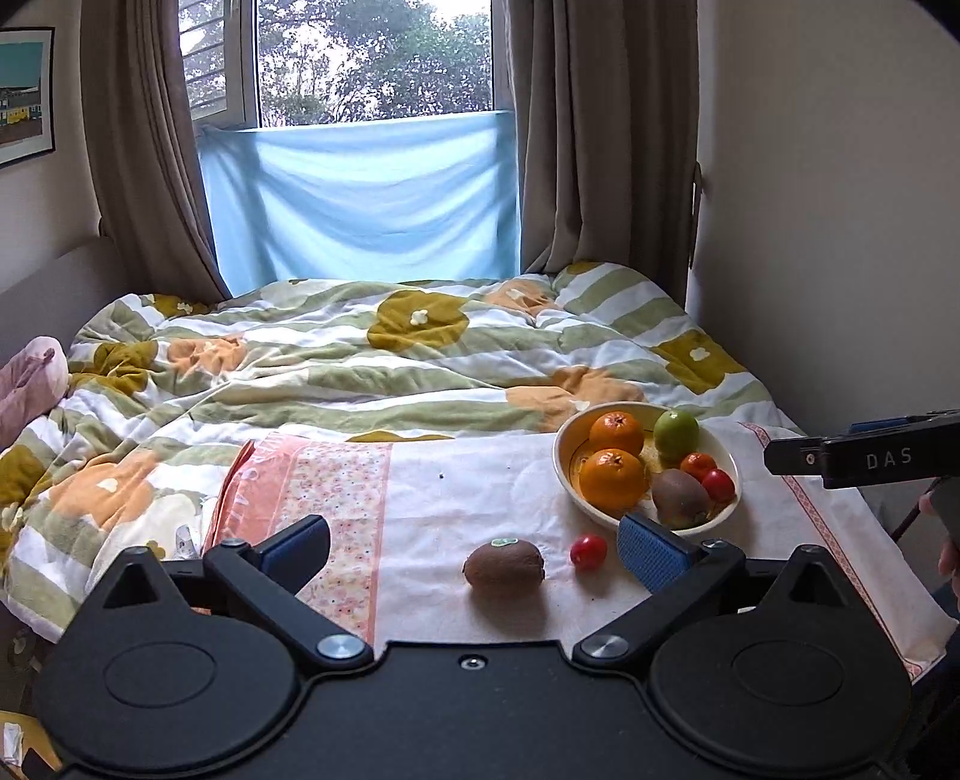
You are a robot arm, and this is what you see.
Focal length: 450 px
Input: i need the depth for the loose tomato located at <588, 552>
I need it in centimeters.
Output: 35.2
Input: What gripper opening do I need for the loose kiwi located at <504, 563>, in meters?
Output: 0.064
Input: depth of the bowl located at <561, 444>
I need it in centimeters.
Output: 45.6
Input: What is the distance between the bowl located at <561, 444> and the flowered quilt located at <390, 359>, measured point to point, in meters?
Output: 0.628
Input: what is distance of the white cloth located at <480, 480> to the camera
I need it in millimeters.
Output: 458
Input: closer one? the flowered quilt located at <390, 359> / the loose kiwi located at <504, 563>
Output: loose kiwi
